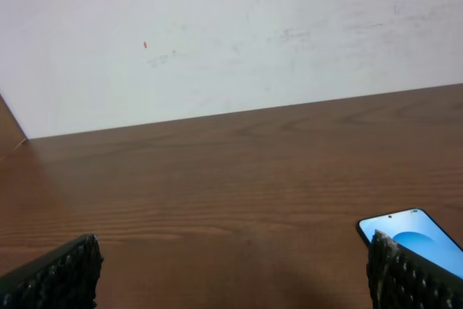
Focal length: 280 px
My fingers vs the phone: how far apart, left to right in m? right by 0.174
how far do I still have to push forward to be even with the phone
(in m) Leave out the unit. 0.148
